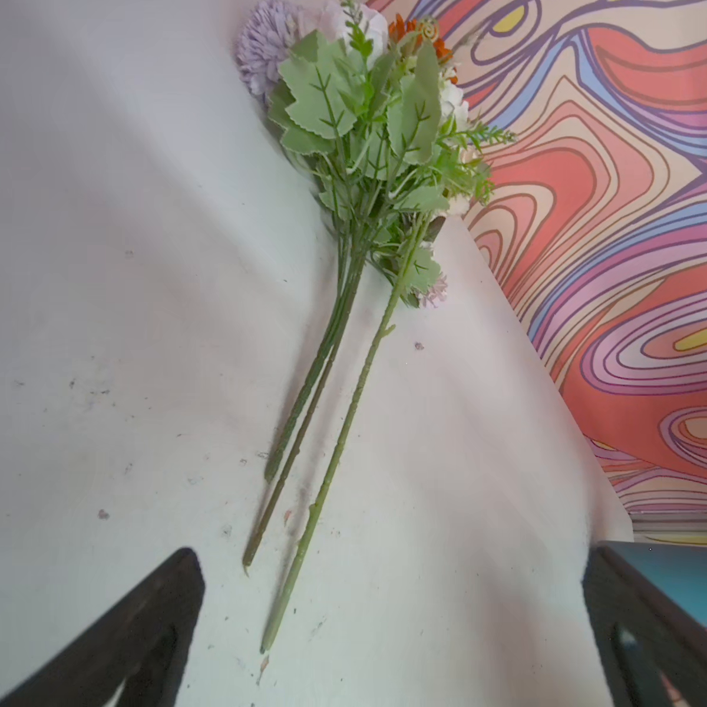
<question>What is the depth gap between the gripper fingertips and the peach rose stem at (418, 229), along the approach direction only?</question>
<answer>277 millimetres</answer>
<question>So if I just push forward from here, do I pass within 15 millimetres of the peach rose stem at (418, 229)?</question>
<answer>Nope</answer>
